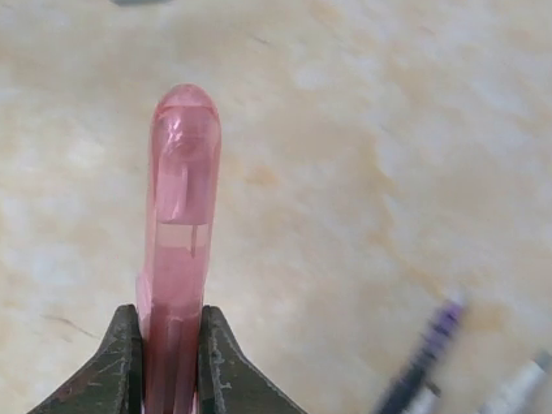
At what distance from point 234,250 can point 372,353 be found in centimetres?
7.6

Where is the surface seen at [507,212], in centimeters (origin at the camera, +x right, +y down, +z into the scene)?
(9.6, 0.3, 25.4)

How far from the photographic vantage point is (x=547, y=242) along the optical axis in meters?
0.249

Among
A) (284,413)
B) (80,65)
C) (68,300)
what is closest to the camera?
(284,413)

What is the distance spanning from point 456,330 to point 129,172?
168 millimetres

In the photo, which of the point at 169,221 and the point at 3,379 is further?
the point at 3,379

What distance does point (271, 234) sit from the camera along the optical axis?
264 mm

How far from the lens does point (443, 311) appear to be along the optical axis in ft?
0.800

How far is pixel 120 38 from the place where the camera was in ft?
0.995

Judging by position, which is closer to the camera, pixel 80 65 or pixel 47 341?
pixel 47 341

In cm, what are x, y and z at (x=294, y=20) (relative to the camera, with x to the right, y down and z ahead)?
(0.8, -9.3, 29.2)

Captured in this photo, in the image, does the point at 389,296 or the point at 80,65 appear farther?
the point at 80,65

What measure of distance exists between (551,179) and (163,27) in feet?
0.654

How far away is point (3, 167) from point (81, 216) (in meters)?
0.058

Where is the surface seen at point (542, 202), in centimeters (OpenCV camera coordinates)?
(11.0, -0.1, 25.4)

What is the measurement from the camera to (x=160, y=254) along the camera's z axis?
0.341ft

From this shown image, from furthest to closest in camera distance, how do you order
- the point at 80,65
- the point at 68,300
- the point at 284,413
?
the point at 80,65
the point at 68,300
the point at 284,413

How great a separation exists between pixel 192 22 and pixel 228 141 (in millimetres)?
71

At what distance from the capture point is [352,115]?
10.81 inches

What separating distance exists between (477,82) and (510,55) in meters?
0.019

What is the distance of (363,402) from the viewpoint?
0.240 meters

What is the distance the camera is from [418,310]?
24.8 centimetres

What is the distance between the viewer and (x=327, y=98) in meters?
0.278
